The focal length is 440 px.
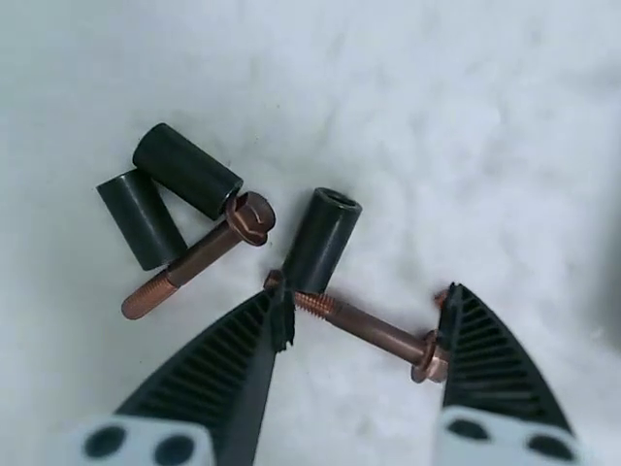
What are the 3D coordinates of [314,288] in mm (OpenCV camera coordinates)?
(-2, 20, 157)

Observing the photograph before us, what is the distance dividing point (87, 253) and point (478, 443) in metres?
0.16

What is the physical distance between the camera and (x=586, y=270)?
16.0cm

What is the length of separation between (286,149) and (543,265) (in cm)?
10.3

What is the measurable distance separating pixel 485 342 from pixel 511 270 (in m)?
0.07

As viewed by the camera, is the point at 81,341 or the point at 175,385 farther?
the point at 81,341

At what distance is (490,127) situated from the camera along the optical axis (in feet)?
0.48

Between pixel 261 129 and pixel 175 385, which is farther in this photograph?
pixel 261 129

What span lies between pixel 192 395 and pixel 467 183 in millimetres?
113

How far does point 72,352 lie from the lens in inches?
7.53

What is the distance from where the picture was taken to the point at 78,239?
0.17 metres

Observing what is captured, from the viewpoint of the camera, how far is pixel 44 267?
17.8 centimetres

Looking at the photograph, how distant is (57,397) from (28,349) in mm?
27

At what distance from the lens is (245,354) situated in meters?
0.10

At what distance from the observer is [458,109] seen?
0.478 feet

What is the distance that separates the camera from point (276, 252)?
0.549 ft

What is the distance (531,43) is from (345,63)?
0.191ft

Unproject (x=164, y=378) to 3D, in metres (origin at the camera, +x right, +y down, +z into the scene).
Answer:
(-0.032, 0.030, 0.092)

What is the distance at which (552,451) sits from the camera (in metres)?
0.07

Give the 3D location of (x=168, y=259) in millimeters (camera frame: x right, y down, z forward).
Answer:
(-55, 10, 161)

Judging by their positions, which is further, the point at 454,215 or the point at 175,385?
the point at 454,215
